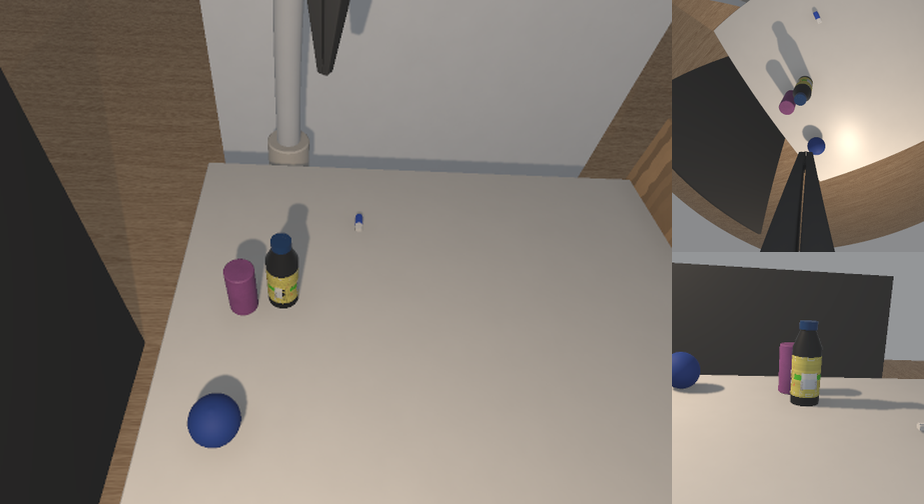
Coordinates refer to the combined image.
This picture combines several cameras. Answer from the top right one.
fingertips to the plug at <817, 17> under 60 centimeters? yes
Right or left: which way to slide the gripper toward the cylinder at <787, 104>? From what I can see, left.
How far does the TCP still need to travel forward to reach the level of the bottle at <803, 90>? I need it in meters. Estimated 0.265 meters.
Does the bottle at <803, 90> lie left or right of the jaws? Should be left.
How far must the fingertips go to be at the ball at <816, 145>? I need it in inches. roughly 16.0 inches
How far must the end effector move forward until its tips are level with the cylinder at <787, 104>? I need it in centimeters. It's 29.0 centimeters.
